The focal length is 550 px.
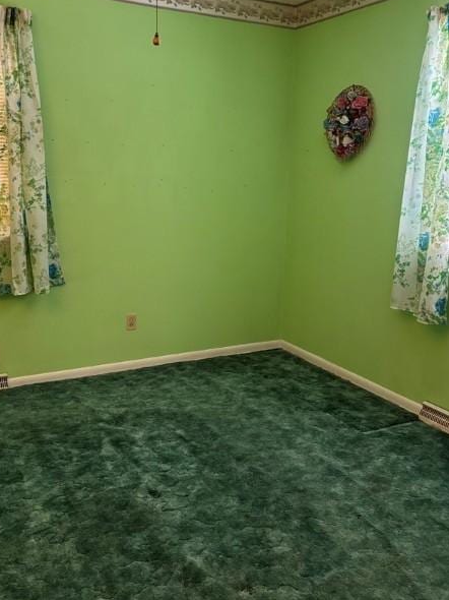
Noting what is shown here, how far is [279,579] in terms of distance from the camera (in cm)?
202

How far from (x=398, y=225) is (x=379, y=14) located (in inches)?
51.6

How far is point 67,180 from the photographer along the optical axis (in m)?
3.52

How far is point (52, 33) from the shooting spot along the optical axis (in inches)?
130

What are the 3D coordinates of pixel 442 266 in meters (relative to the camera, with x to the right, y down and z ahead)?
(1.16, -0.18, 2.98)

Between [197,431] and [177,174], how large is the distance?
1815mm

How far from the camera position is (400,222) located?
3.21m

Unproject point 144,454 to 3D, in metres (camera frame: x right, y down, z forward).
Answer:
(-0.41, 0.78, 2.84)

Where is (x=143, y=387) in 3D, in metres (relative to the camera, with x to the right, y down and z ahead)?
(-0.53, 0.58, 3.66)

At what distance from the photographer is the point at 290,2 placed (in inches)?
155

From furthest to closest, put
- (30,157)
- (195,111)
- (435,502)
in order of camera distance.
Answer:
(195,111)
(30,157)
(435,502)

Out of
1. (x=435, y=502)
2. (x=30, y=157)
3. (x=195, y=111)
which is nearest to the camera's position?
(x=435, y=502)

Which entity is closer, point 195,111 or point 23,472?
point 23,472

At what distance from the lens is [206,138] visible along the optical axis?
3.94 m

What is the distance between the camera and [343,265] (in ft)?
12.7

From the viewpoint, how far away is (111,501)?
7.94 ft

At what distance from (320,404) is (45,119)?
247 cm

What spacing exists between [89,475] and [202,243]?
1.99 m

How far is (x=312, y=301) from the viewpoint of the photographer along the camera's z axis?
420 centimetres

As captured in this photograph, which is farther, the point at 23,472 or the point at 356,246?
the point at 356,246

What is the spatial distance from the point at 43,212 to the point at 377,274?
215cm

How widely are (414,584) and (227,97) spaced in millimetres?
3209
